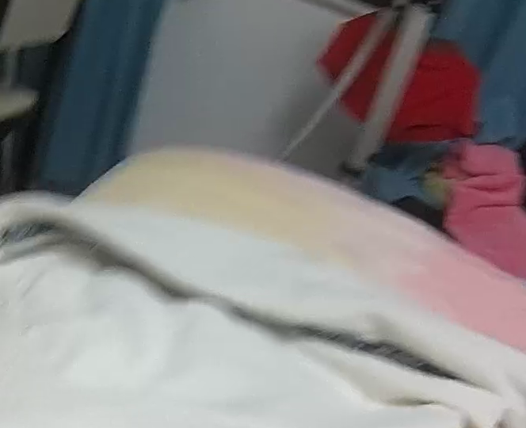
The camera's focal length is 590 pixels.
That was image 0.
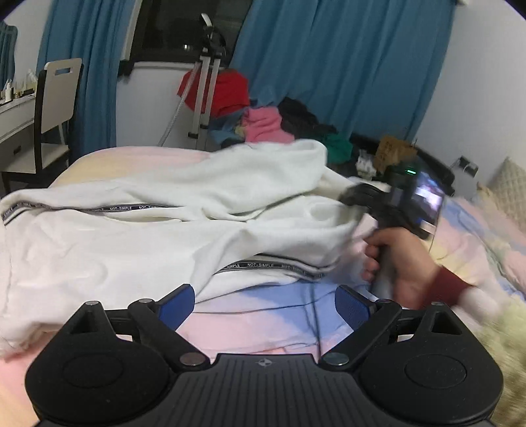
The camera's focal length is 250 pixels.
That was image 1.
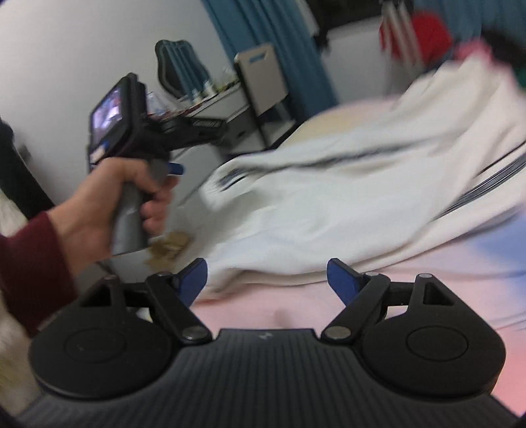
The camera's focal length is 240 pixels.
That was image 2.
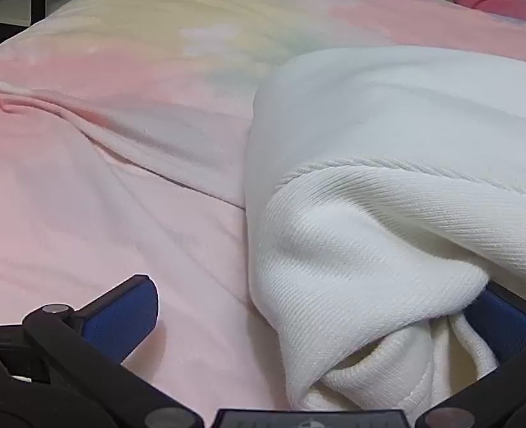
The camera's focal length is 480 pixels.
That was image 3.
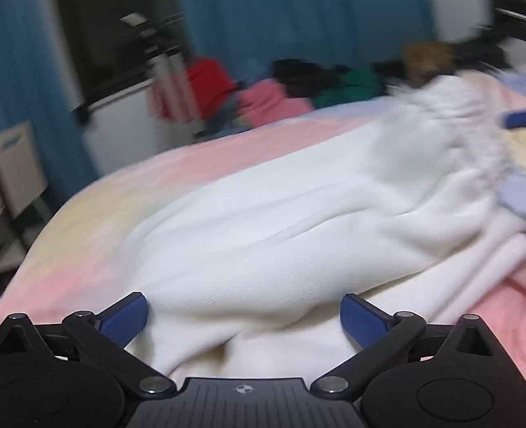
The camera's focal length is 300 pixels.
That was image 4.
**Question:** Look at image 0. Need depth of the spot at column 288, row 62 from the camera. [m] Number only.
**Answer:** 1.85

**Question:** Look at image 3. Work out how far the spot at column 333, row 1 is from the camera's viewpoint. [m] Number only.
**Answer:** 0.54

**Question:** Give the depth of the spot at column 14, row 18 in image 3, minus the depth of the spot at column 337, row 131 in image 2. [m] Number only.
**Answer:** 0.66

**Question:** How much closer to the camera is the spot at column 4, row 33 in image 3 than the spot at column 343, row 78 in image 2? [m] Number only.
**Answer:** 0.38

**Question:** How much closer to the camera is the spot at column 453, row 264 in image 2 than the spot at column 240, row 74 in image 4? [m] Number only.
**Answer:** 1.34

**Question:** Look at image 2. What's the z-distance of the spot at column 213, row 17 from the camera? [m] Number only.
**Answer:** 1.62

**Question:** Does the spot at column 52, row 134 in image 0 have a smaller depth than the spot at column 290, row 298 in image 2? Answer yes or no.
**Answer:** No.

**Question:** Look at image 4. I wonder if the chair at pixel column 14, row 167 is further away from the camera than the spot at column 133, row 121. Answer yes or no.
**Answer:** No.

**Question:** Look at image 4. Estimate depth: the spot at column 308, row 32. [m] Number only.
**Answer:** 1.49

